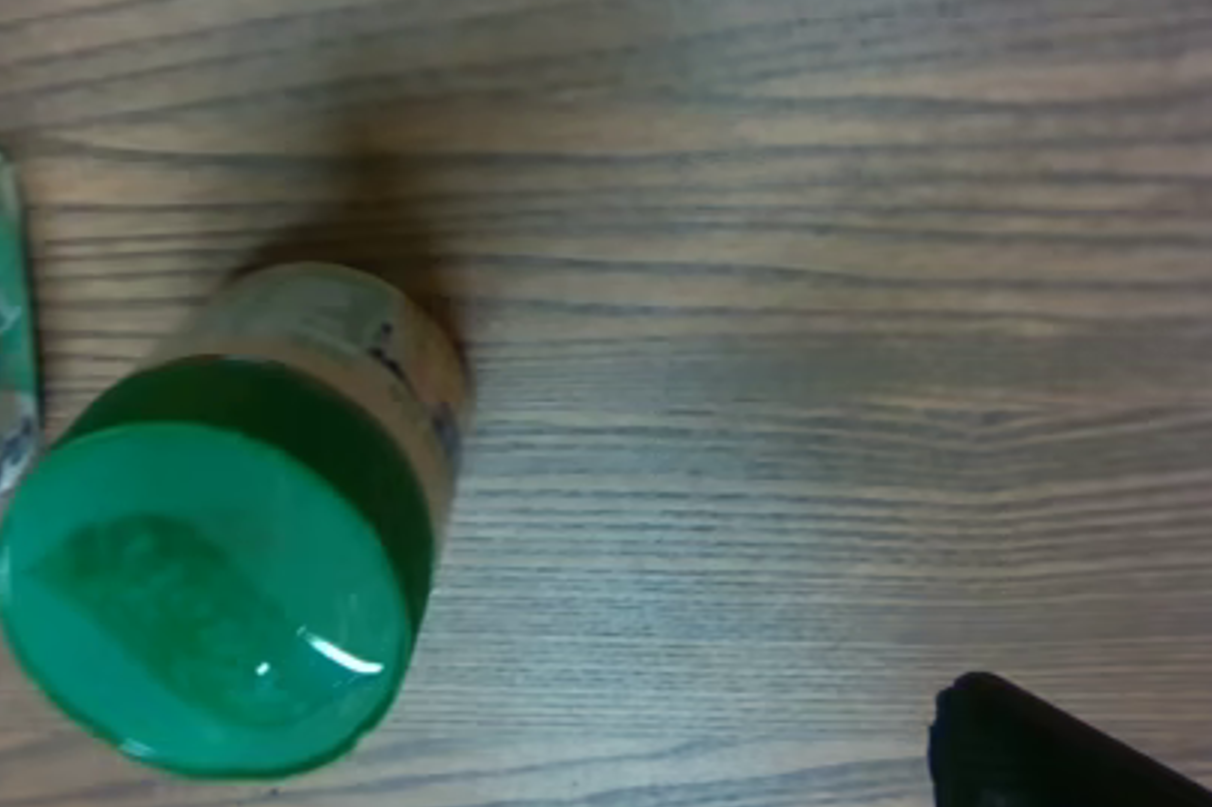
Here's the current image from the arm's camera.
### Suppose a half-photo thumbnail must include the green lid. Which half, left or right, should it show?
Left

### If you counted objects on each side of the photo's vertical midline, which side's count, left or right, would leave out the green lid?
Right

